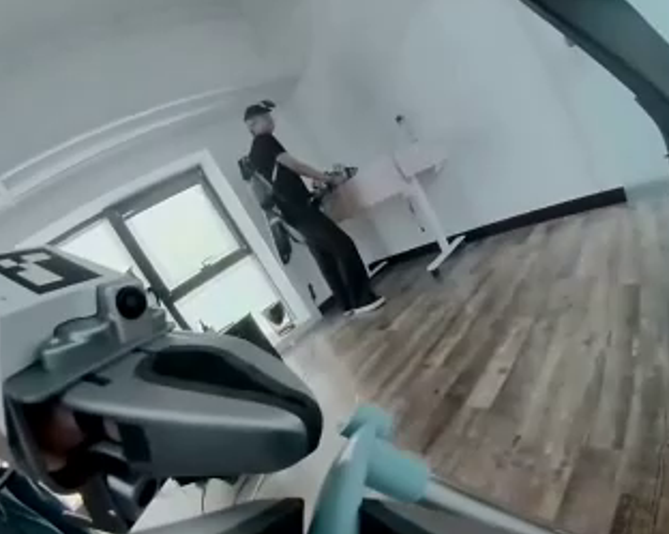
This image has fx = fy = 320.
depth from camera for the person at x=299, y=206 Approximately 233.6 cm.
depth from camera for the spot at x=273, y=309 Approximately 290.9 cm.
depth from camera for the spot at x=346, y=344 Approximately 208.7 cm.
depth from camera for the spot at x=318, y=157 Approximately 329.8 cm.
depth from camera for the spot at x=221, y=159 Approximately 286.9 cm.
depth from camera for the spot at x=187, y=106 Approximately 237.7 cm.
